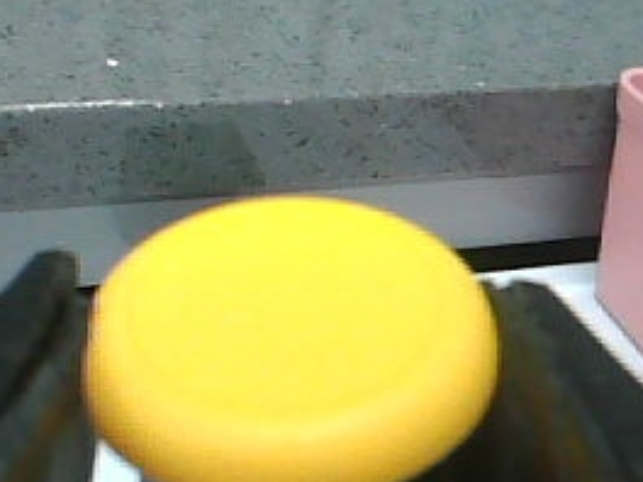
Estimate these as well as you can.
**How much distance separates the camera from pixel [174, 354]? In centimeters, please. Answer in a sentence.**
The distance between the lens and pixel [174, 354] is 10.5cm.

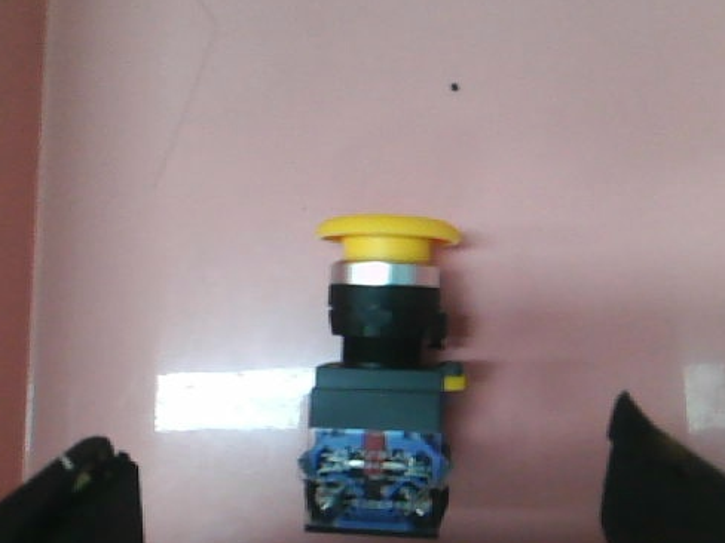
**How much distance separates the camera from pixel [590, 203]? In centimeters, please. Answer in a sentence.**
The distance between the lens and pixel [590, 203] is 21.1cm.

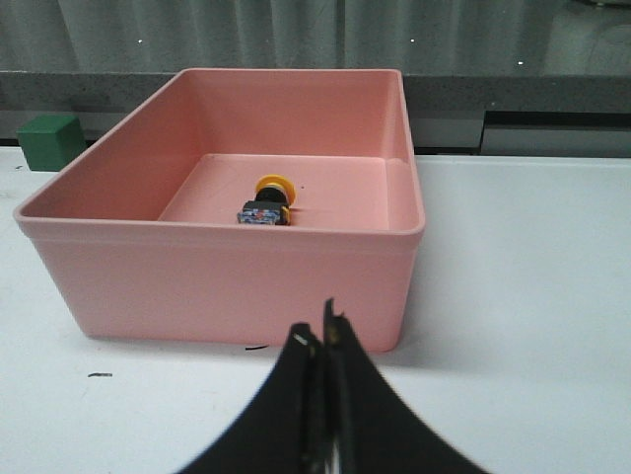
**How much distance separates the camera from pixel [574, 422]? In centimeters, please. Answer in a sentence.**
The distance between the lens and pixel [574, 422] is 27.5cm.

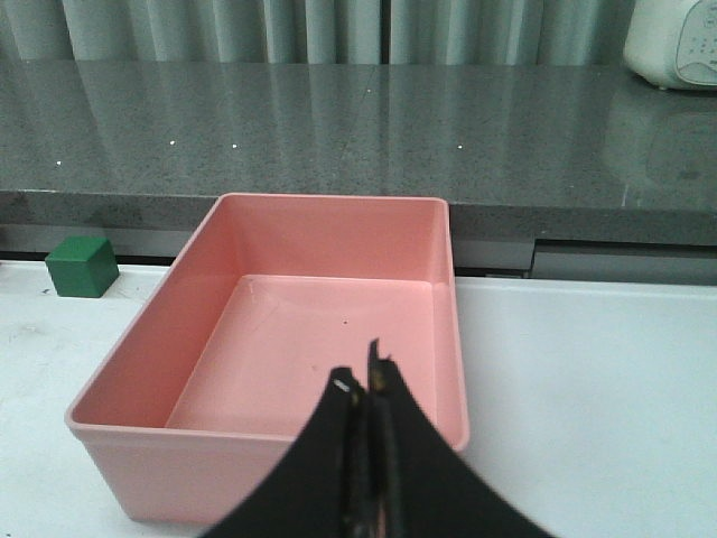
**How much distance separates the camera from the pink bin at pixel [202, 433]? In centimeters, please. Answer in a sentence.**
The distance between the lens and the pink bin at pixel [202, 433] is 31.6cm.

